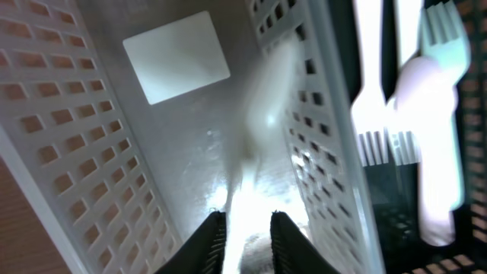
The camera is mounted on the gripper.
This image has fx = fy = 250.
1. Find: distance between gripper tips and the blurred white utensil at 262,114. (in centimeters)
roughly 9.3 cm
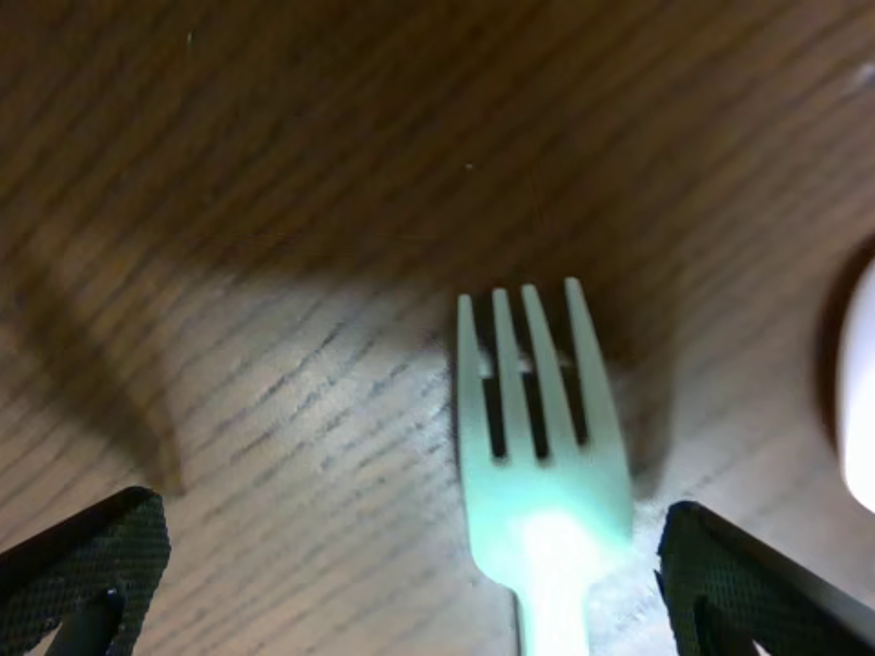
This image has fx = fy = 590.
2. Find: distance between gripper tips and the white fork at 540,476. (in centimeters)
roughly 2.5 cm
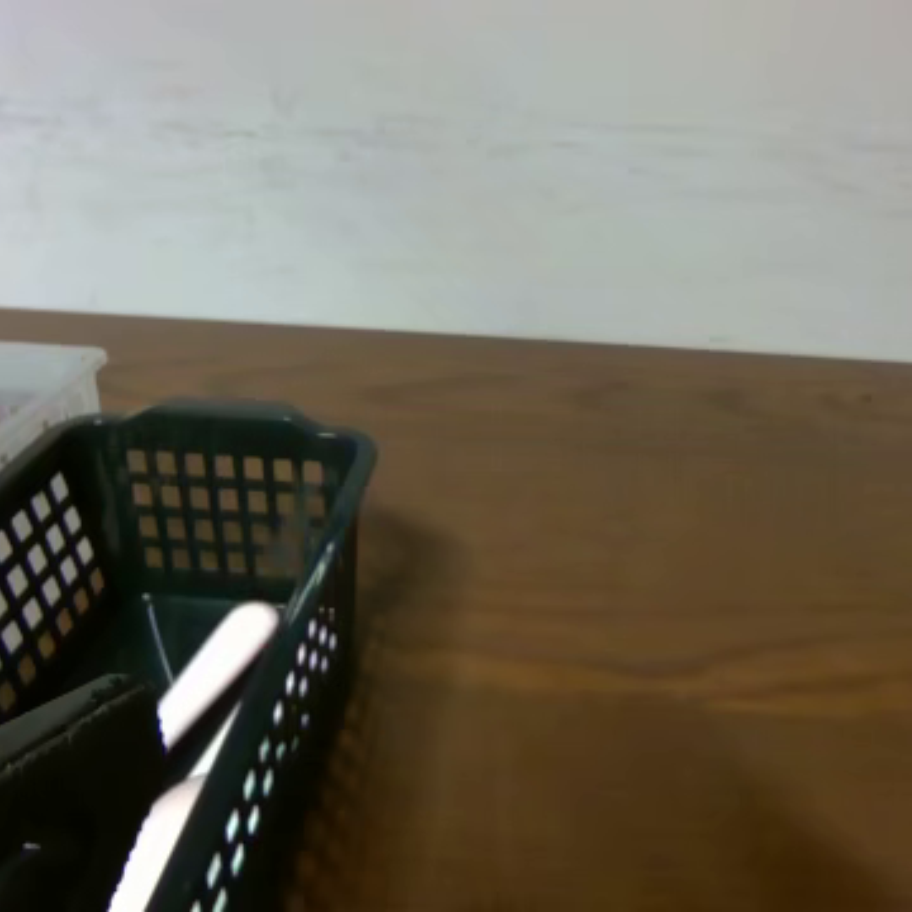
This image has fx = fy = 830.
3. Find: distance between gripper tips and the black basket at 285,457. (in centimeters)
roughly 25.2 cm
